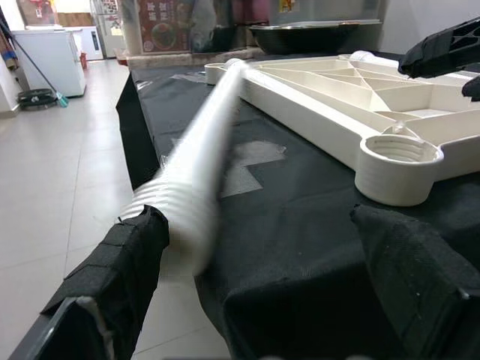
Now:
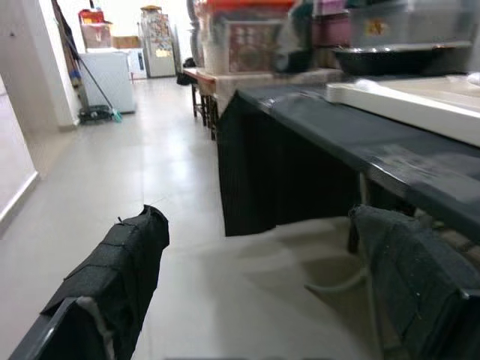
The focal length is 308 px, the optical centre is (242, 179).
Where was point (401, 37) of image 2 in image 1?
[310, 14]
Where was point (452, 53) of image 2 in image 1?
[362, 31]
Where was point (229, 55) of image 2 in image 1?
[141, 34]
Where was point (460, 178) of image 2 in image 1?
[234, 171]
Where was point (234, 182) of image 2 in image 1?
[144, 170]
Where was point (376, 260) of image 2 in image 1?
on the gripper
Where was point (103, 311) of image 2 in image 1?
on the gripper
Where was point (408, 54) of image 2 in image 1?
[316, 31]
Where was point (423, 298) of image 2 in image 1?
on the gripper
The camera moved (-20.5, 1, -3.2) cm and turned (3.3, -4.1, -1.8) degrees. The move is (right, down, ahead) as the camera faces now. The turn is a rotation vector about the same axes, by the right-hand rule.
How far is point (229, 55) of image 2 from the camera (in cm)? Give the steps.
Match in image 1: (141, 34)
Lens distortion: small
Without the rotation = (141, 34) rotated by (-3.3, 4.1, 1.8) degrees = (171, 55)
Disparity in x = 171 - 229 = -58 px
Pixels from centre = 171 - 242 = -71 px
Depth = (focal length * move right - pixels from centre * move ahead) / disparity = (308 * (-20.5) - (-71) * (-3.2)) / (-58) = (-6314 - 227.2) / (-58) = -6541.2 / (-58) = 112.8 cm
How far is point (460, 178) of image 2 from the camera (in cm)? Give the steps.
Match in image 1: (234, 171)
Lens distortion: small
Without the rotation = (234, 171) rotated by (-3.3, 4.1, 1.8) degrees = (256, 189)
Disparity in x = 256 - 460 = -204 px
Pixels from centre = 256 - 242 = 14 px
Depth = (focal length * move right - pixels from centre * move ahead) / disparity = (308 * (-20.5) - 14 * (-3.2)) / (-204) = (-6314 - (-44.8)) / (-204) = -6269.2 / (-204) = 30.7 cm
